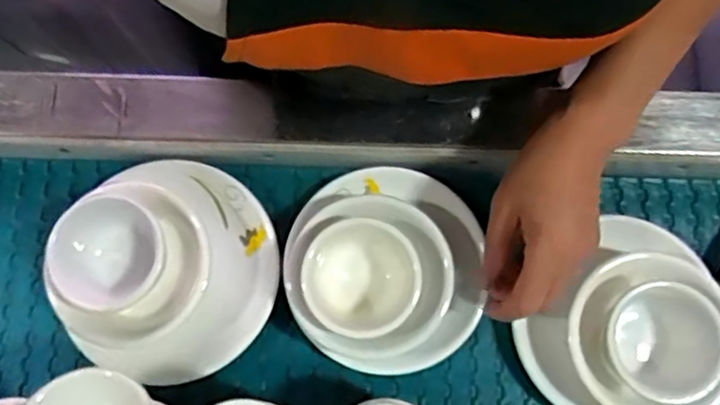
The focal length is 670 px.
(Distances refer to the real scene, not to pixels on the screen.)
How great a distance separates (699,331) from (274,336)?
0.968 feet

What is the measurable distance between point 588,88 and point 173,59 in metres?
0.935

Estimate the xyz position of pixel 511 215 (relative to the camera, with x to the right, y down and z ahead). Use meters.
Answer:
(0.097, 0.008, 0.428)

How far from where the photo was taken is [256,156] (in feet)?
1.674

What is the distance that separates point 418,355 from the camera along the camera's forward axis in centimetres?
47.4

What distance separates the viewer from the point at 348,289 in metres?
0.485

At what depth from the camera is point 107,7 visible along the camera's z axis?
1.036 meters

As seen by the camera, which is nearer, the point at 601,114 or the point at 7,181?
the point at 601,114

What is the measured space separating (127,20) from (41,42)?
0.554 ft

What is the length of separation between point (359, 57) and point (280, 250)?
202 millimetres

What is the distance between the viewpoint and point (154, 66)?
1.220 m

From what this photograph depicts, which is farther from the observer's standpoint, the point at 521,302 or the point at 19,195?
the point at 19,195

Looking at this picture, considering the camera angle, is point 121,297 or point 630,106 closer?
point 630,106

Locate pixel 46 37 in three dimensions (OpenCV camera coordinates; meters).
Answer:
(-0.523, -0.276, 1.098)

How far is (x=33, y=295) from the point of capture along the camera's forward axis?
1.655ft

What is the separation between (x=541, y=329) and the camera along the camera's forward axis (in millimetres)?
488

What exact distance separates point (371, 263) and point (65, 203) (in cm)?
24.6

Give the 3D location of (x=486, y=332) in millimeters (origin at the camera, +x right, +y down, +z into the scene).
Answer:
(94, 96, 501)

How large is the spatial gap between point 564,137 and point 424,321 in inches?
6.02

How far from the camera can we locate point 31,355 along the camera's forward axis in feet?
1.626

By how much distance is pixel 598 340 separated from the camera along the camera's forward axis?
48.2 cm
